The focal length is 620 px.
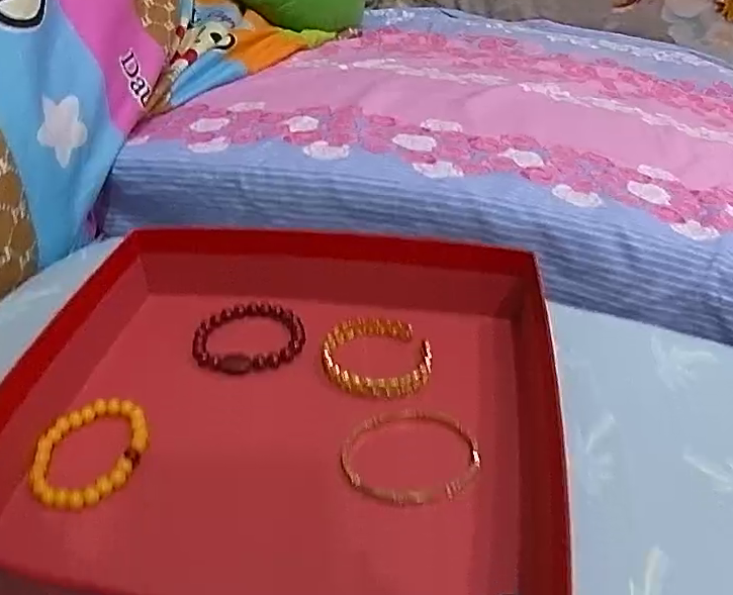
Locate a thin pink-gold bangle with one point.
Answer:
[408,458]

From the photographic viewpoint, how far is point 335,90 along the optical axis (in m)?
0.655

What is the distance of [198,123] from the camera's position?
579mm

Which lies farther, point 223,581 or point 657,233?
point 657,233

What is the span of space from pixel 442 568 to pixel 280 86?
585 millimetres

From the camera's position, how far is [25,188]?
41.4cm

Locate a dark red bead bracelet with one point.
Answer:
(250, 341)

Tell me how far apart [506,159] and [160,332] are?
30.8 centimetres

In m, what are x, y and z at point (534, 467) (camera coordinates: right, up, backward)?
(0.073, -0.070, -0.254)

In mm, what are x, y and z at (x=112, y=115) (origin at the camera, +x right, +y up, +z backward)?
(-220, 175, -520)

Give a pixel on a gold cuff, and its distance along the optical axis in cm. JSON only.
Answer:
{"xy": [376, 359], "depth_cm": 33.5}

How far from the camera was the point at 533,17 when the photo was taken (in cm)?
106.9

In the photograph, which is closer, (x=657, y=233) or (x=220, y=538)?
(x=220, y=538)

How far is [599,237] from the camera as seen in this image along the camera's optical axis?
0.412 meters

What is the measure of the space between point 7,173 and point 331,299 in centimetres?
25.4

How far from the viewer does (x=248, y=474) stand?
267mm

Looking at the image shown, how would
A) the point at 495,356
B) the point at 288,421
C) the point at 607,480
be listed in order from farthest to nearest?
1. the point at 495,356
2. the point at 288,421
3. the point at 607,480

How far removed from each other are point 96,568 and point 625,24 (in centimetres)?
116.4

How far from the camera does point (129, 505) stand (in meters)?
0.249

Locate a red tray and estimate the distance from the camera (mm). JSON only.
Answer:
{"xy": [550, 422], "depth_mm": 240}

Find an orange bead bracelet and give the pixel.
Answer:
(91, 450)

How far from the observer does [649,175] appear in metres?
0.507
